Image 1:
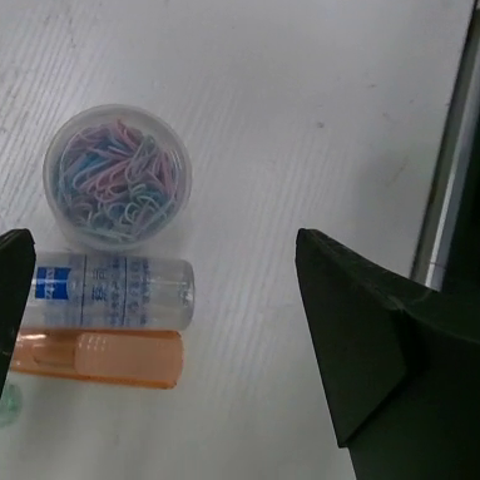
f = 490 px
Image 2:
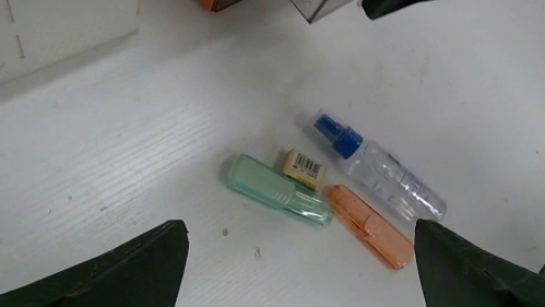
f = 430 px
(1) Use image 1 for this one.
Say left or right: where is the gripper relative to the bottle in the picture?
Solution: right
